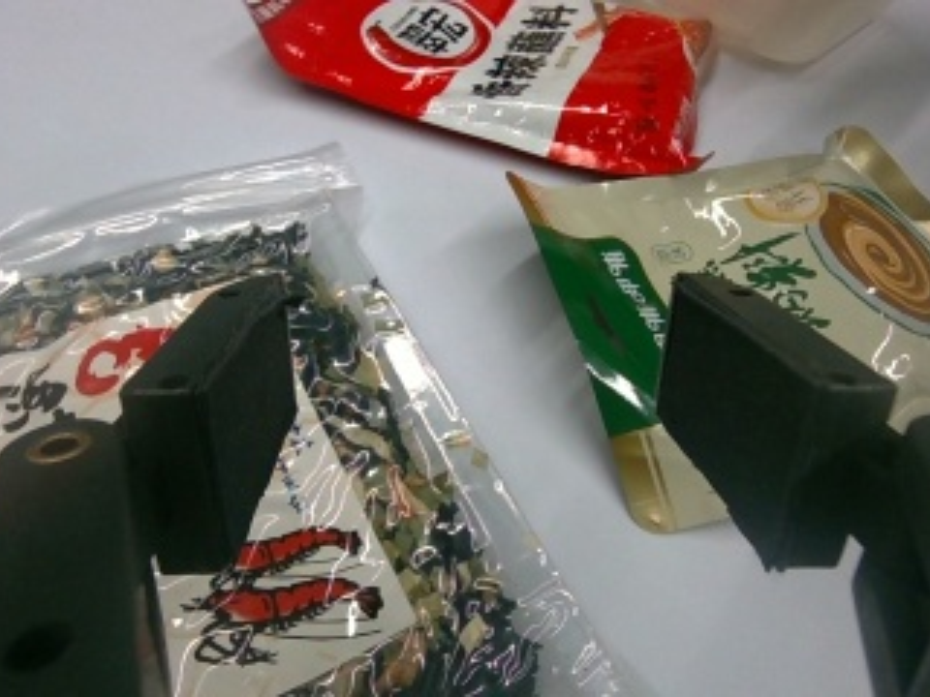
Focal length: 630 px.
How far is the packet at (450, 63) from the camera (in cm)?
27.9
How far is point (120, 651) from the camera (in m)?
0.05
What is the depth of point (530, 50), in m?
0.31
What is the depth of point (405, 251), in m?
0.24
